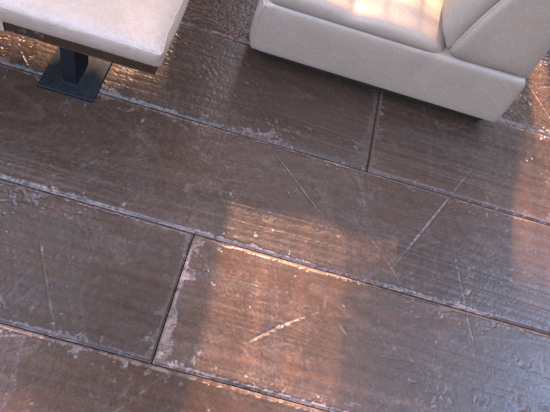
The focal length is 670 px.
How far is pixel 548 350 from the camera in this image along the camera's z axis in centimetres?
171

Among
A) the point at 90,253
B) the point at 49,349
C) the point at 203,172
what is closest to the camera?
the point at 49,349

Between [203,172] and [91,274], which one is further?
[203,172]

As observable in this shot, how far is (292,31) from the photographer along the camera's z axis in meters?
1.81

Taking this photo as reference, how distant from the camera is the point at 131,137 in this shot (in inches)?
69.3

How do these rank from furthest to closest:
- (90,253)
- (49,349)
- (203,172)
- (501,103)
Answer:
(501,103) > (203,172) > (90,253) > (49,349)

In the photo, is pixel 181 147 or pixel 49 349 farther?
pixel 181 147

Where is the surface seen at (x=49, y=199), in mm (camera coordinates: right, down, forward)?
(-538, -17, 1640)

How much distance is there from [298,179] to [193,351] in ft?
1.72

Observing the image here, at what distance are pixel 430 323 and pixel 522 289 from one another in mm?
288

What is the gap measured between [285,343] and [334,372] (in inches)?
5.0

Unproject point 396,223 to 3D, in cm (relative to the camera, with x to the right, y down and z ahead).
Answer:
(32, 4, 179)

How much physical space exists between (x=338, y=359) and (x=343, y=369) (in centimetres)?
2

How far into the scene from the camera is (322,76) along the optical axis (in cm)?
198

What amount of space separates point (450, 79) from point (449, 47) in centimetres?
11

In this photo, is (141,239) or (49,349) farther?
(141,239)

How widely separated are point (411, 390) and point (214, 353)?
0.46m

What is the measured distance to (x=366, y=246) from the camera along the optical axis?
5.72ft

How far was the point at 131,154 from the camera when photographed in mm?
1737

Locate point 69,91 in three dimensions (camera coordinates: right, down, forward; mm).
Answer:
(-543, -303, 1778)

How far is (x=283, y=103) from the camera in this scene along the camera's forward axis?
1.91m

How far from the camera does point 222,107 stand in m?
1.86

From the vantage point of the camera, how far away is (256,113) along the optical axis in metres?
1.87
